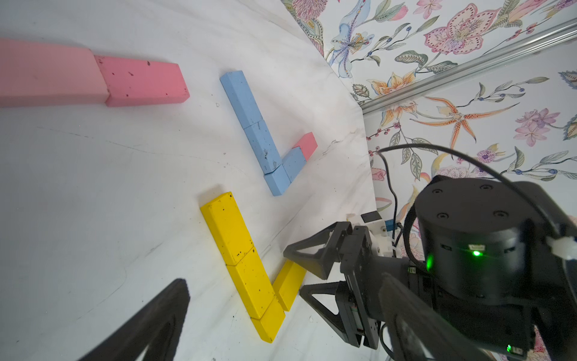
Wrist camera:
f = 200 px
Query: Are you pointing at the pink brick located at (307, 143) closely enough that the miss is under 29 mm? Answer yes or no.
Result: No
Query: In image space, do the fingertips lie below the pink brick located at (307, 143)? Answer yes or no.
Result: Yes
